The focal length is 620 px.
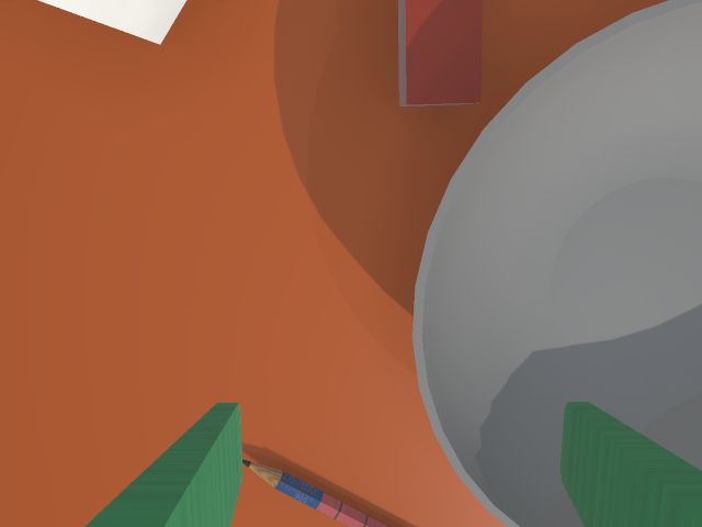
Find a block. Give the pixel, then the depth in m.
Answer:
(440, 52), 0.190 m

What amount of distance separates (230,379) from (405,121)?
12.3cm

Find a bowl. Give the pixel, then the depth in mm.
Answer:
(570, 267), 235 mm

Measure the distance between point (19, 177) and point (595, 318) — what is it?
0.227 meters

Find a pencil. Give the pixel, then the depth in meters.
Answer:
(313, 496), 0.255 meters

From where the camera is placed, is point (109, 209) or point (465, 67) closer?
point (465, 67)

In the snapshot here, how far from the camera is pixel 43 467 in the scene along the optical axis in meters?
0.261

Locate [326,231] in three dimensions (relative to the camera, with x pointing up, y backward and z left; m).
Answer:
(0.012, -0.236, 0.009)

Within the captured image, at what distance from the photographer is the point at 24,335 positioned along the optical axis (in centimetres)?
24.7

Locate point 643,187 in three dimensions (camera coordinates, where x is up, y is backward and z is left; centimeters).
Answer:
(2.8, -22.8, -10.8)

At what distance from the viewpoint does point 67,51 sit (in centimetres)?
22.2

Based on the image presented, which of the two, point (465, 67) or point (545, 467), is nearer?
point (465, 67)

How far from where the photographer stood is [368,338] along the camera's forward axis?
0.247 meters

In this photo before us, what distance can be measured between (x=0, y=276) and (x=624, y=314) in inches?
9.61

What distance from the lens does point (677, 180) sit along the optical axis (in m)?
0.227

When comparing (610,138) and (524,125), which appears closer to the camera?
(524,125)

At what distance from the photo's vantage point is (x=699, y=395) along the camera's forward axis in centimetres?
24.6

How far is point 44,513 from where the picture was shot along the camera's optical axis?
26.6cm

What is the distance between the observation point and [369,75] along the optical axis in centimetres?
22.3

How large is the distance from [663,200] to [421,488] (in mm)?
150
